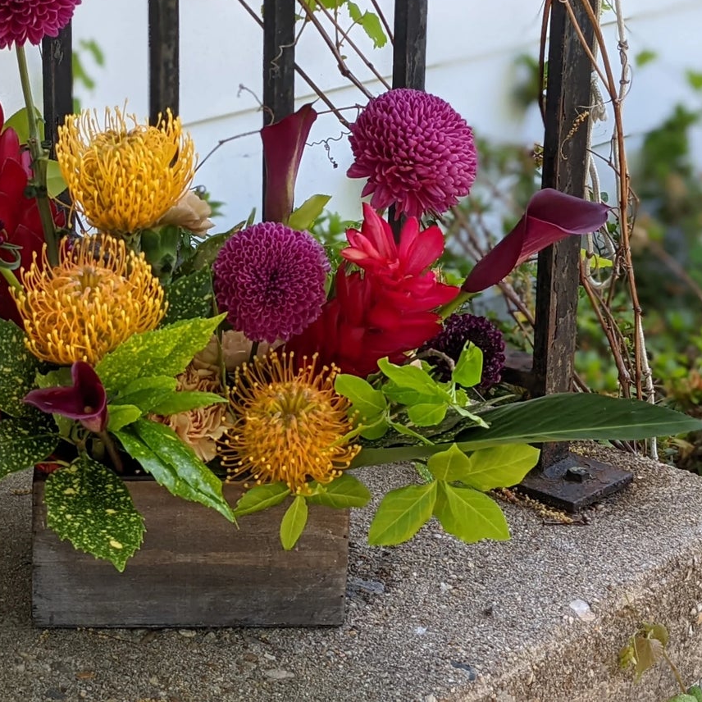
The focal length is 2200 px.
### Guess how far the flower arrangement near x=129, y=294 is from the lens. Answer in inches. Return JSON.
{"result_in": 49.1}

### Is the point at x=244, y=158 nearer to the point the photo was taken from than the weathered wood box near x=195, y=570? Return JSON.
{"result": false}

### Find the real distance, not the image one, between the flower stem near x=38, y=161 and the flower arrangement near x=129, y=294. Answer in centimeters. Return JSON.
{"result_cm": 13.2}

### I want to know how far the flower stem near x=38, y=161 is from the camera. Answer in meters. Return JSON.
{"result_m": 1.337}

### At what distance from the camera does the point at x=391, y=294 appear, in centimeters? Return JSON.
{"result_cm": 129.7}

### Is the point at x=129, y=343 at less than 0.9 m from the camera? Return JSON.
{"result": false}

